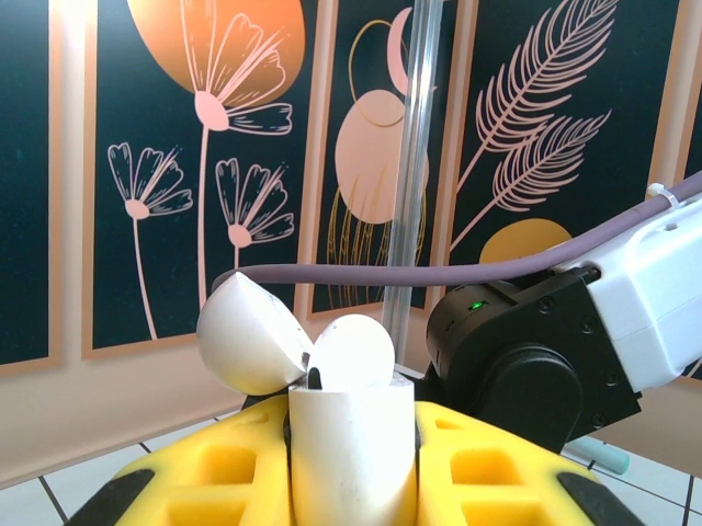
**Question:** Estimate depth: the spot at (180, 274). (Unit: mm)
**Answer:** 567

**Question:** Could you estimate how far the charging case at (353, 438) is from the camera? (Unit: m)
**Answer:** 0.066

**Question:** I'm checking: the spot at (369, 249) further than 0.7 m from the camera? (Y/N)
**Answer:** Y

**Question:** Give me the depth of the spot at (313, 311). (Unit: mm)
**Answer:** 763

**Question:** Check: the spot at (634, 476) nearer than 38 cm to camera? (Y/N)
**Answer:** N

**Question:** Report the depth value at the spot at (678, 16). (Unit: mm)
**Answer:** 605

